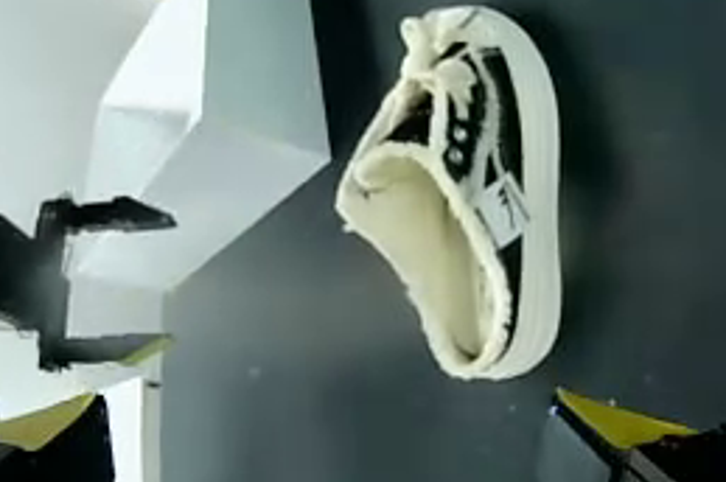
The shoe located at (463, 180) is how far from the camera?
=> 0.317 m.
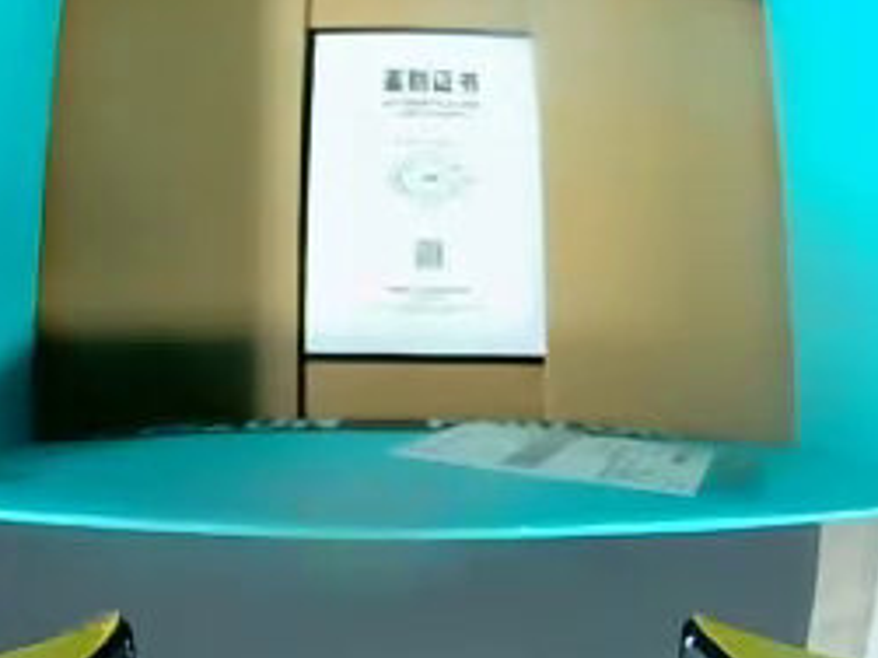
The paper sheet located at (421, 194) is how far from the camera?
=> 0.348 m.
